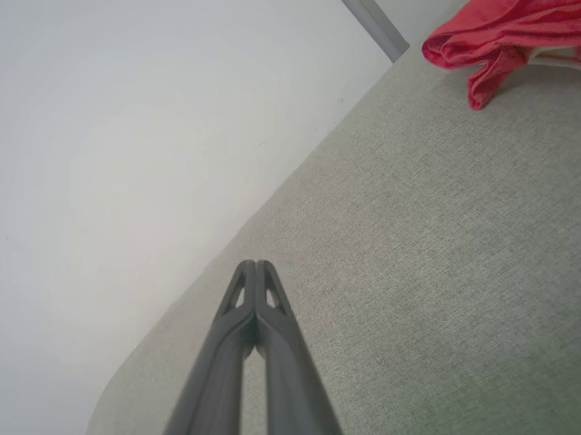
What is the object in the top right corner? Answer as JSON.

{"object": "red cloth"}

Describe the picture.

A gray gripper points over a plain gray textured surface beside a white area, with a crumpled red cloth at the upper right.

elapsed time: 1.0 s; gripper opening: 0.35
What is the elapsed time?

1.0 s

What's the z-distance of point (x=2, y=109) from the camera, in millimetres?

324 mm.

Checking: how far is the garment @ (x=525, y=30) from my camera right now, in millimetres?

177 mm.

Find the depth of point (x=184, y=159). Report lengths in millimetres.

428 mm.

checking depth order, point (x=166, y=202) or point (x=429, y=270) nearer the camera?

Point (x=429, y=270).

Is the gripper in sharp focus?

No, it's partly blurry.

